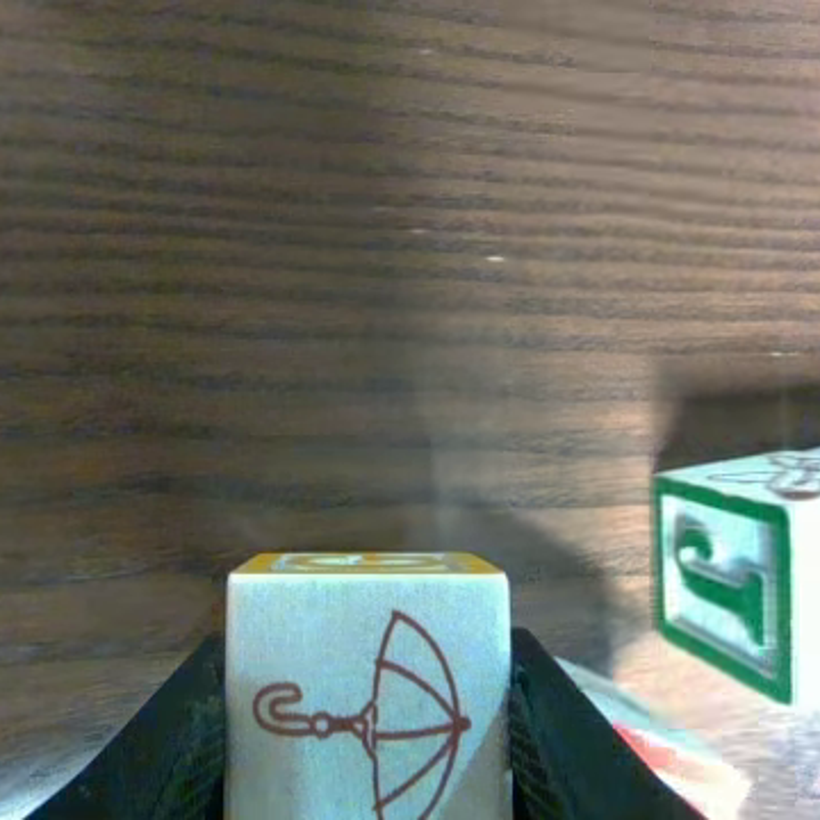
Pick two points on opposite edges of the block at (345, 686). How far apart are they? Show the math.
Physical span ≈ 3.0 cm
Endpoints: (226, 686), (506, 686)
Span in pixels = 506 - 226 = 280 px
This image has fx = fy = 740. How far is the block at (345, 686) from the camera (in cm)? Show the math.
Distance = focal length · physical span / span in pixels = 740 · 3.0 / 280 = 7.9 cm
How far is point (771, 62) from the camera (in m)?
0.127
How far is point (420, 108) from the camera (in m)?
0.108
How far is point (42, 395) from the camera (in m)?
0.095
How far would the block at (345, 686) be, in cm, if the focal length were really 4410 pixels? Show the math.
Distance = focal length · physical span / span in pixels = 4410 · 3.0 / 280 = 47.2 cm
